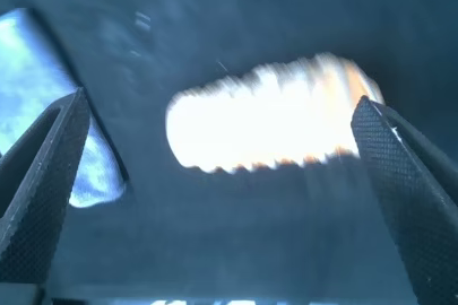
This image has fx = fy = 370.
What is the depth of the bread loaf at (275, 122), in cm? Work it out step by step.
True span ≈ 6.8 cm
Opposite edges: (264, 66), (283, 162)
Apparent span = √((283 − 264)² + (162 − 66)²) = 98 px
Depth = focal length × true span ÷ apparent span = 370 × 6.8 ÷ 98 = 25.7 cm
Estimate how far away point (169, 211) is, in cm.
35.8
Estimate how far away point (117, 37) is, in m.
0.270
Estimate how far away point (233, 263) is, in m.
0.374
